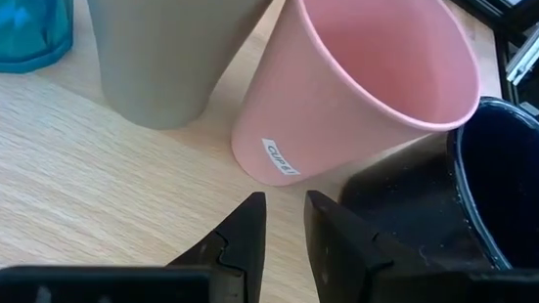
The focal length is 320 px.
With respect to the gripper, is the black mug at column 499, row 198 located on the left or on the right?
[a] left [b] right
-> b
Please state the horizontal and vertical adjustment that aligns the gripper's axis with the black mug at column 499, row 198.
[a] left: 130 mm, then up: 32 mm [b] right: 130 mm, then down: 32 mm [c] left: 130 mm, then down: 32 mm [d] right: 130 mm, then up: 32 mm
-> b
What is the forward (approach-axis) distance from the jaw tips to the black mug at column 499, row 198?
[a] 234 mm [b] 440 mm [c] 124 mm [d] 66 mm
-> d
